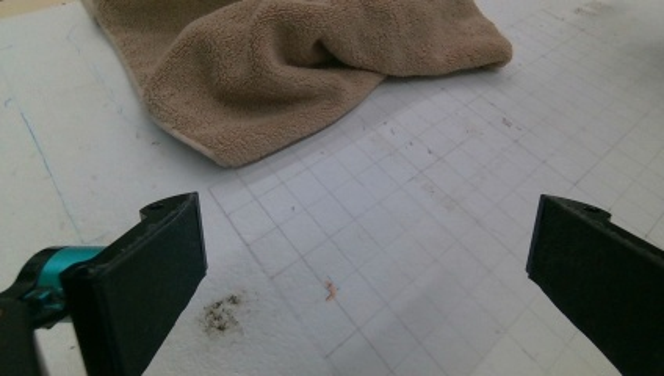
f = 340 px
- How far back from the lens is the surface at (418, 284)? Tell me briefly.
- I'd estimate 182 mm.
- Judging by depth only, is the surface at (288, 196) nearer to the viewer than the surface at (479, 152)? Answer yes or no.
- yes
- Tell me how far into the scene the towel located at (274, 71) sits, measured from the camera. Tell me briefly.
- Its depth is about 211 mm.
- Which sits in front relative to the camera, the surface at (620, 96) or the surface at (196, 77)? Tell me briefly.
- That would be the surface at (196, 77).
- Taking the surface at (204, 279) as the reference, how far behind it is the surface at (54, 74) in depth? Tell me briefly.
- Estimated 82 mm.
